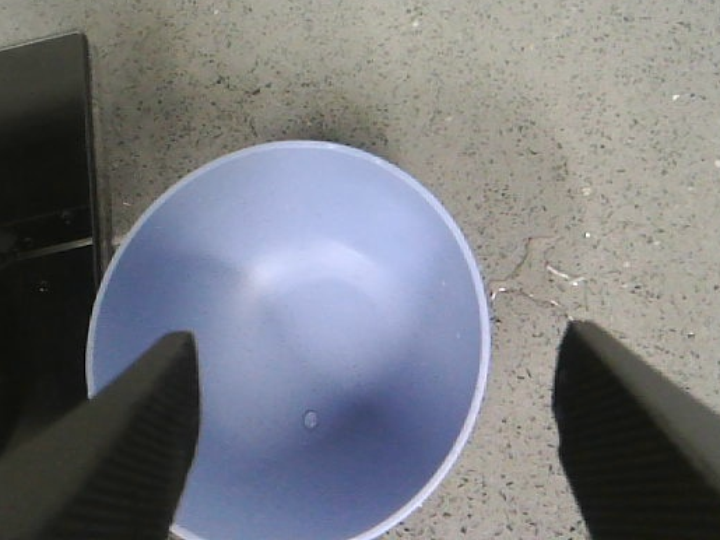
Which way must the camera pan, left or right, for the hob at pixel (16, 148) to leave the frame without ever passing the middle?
right
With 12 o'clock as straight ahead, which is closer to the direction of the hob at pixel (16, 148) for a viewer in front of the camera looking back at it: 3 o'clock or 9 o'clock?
3 o'clock
